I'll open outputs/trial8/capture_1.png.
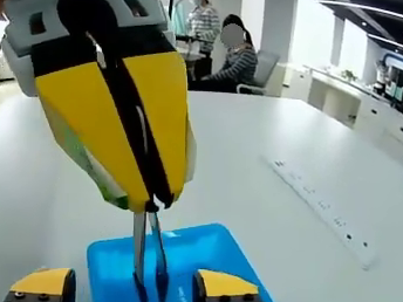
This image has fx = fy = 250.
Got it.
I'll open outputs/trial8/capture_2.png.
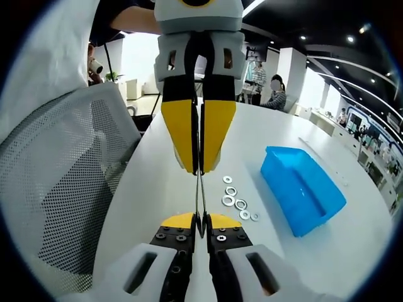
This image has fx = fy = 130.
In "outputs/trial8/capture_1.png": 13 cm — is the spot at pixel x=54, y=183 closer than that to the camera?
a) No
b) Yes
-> a
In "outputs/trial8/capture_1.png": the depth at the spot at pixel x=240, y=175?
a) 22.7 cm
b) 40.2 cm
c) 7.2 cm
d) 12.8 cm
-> b
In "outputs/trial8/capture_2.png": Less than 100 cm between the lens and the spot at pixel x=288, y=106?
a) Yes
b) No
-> b
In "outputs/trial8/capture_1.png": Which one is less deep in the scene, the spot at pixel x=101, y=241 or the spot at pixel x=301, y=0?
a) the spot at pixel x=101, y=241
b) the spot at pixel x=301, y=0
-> a
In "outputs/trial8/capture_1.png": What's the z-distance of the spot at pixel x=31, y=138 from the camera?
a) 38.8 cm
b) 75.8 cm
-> a
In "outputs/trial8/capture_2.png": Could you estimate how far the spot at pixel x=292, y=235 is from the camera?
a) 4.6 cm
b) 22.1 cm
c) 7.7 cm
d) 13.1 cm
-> d
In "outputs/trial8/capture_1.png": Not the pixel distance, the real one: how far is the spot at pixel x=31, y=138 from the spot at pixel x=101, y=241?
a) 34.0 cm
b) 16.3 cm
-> a
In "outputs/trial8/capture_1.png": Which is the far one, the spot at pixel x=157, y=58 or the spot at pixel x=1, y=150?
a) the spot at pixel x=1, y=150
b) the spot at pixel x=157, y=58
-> a
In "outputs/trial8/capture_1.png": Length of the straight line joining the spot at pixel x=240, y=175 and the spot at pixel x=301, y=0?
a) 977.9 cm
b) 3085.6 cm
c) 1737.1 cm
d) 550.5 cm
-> d
